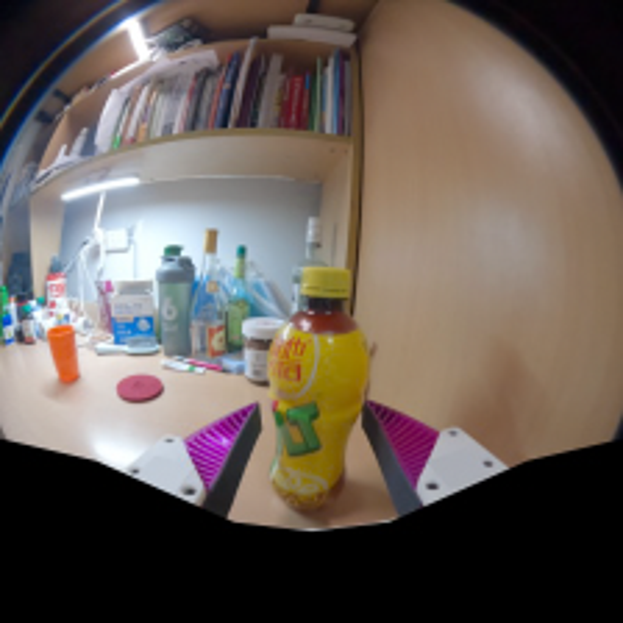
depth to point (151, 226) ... 66 centimeters
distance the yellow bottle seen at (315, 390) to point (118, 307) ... 58 centimeters
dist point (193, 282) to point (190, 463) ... 47 centimeters
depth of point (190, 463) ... 7 centimeters
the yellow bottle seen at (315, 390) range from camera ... 13 centimeters
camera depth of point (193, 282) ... 48 centimeters
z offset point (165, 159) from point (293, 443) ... 25 centimeters
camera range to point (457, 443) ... 8 centimeters
